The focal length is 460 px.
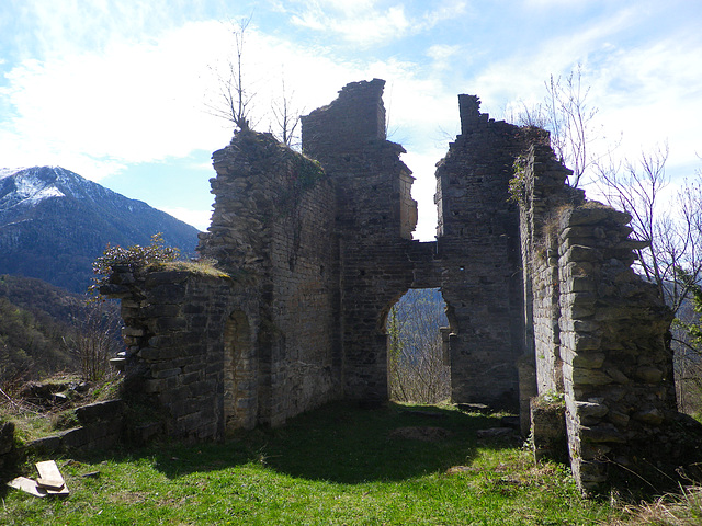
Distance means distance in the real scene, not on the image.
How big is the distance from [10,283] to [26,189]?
96.2ft

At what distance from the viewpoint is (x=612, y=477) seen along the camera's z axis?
16.0 ft

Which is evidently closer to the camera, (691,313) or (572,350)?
(572,350)

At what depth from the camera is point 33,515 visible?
4250 millimetres

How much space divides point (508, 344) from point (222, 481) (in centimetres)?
941

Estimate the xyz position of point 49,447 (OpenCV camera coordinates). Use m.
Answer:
(-3.54, 2.17, 5.42)

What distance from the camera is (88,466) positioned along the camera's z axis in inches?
215

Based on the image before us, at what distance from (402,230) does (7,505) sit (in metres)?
11.4

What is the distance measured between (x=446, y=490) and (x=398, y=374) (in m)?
20.8

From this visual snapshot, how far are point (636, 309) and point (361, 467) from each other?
469 cm

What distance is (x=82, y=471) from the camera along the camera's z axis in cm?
525

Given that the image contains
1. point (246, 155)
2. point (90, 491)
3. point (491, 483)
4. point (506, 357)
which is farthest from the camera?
point (506, 357)

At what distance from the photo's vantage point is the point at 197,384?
7.90 m

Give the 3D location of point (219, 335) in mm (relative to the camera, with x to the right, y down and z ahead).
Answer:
(-2444, 1360, 8586)

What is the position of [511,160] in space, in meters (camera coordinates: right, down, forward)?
(4.71, -3.00, 13.48)

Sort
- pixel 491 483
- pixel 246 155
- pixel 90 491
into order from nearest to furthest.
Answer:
1. pixel 90 491
2. pixel 491 483
3. pixel 246 155

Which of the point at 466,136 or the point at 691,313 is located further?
the point at 691,313

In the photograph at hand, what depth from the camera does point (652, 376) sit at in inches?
201

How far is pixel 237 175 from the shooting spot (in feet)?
33.5

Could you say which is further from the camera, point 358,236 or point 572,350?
point 358,236

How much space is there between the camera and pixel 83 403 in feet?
22.5

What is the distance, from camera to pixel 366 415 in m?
12.0

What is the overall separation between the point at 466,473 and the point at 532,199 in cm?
502
